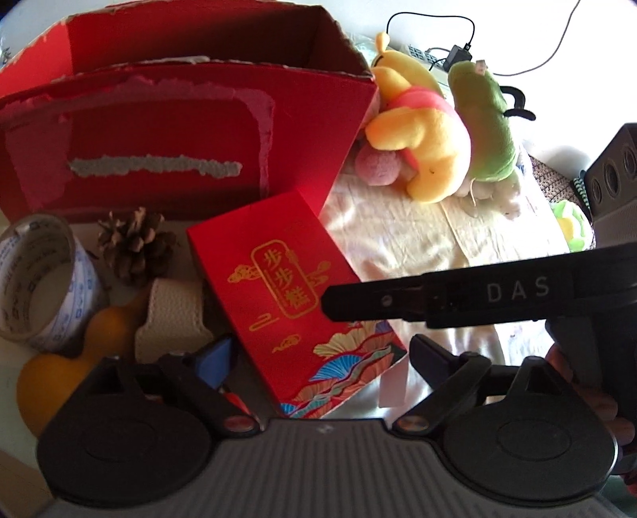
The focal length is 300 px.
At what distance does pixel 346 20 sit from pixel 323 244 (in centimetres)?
63.4

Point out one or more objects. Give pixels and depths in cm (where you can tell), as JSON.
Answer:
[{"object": "cloth", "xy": [438, 239], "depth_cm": 28.7}, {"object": "tape roll", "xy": [44, 279]}, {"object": "green plush toy", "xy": [486, 120], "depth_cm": 23.7}, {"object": "small flat gift box", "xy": [287, 287], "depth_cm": 15.0}, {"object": "big open cardboard box", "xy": [191, 132], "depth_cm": 13.1}, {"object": "pine cone", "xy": [135, 243], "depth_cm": 15.2}]

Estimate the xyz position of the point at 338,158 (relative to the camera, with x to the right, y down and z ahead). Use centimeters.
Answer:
(0.6, -6.5, 17.3)

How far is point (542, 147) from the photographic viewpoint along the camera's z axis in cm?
80.8

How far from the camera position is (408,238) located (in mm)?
274

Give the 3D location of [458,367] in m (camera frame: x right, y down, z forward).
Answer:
(0.048, 0.037, 0.097)

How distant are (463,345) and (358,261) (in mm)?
119

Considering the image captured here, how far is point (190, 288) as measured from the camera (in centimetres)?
14.5

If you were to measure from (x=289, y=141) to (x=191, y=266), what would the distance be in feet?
0.347

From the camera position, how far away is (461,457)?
0.152 feet

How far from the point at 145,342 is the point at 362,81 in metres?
0.168

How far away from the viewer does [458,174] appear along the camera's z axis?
0.785ft

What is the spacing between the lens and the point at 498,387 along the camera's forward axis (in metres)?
0.082

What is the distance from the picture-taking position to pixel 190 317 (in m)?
0.136

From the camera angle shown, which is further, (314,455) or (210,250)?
(210,250)

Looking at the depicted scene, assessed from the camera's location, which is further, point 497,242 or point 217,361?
point 497,242

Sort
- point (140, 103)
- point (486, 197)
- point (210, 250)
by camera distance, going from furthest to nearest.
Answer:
point (486, 197), point (210, 250), point (140, 103)

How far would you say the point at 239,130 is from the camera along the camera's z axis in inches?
5.45
